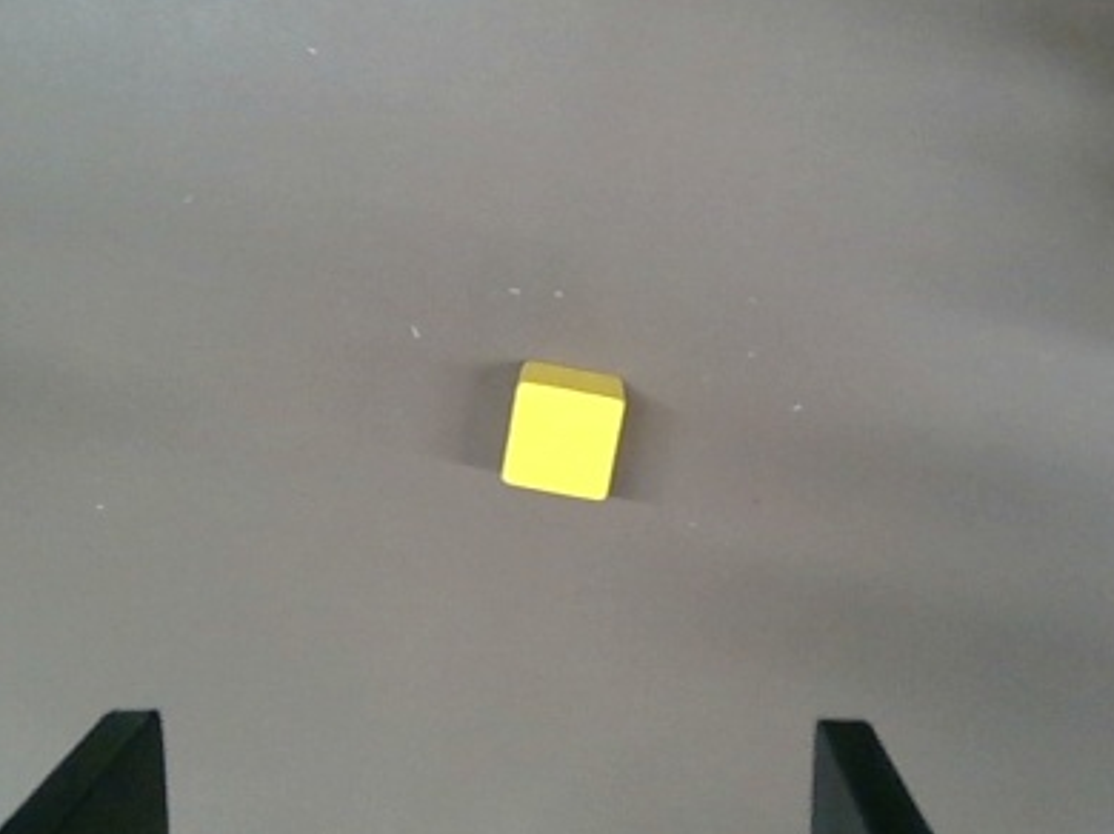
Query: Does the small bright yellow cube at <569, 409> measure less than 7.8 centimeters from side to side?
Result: Yes.
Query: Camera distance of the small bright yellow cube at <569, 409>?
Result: Maybe 50.2 centimeters.
